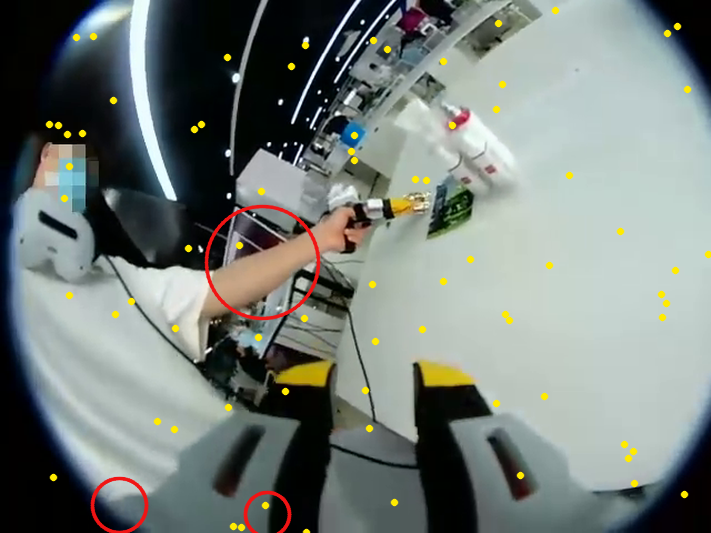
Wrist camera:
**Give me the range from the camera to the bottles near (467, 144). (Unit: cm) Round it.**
26 cm

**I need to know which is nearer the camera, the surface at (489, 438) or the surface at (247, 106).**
The surface at (489, 438)

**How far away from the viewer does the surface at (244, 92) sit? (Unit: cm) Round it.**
251 cm

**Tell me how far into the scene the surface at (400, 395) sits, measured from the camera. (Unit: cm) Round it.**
31 cm

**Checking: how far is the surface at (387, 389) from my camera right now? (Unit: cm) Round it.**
34 cm

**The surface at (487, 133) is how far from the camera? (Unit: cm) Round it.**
26 cm

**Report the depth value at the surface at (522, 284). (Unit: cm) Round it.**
22 cm

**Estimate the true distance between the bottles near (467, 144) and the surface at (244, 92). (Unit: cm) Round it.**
394 cm

